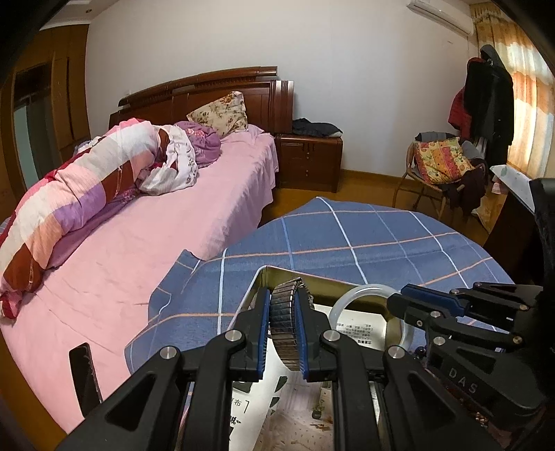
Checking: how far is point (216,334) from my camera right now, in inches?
Around 7.6 inches.
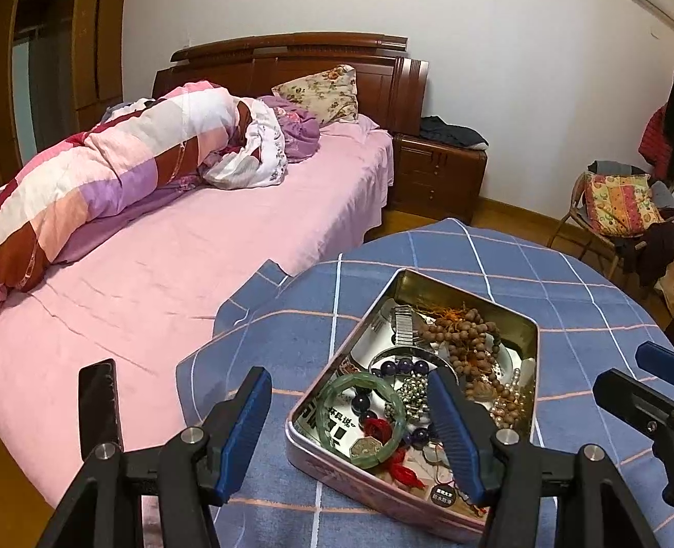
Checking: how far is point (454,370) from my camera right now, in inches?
Around 9.1 inches.
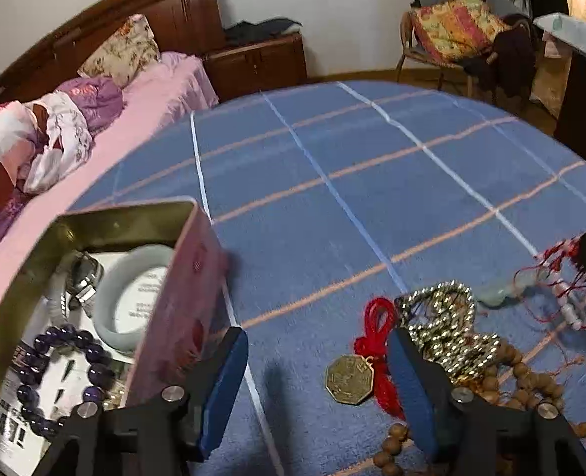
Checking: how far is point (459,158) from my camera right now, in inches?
Around 8.6 inches.
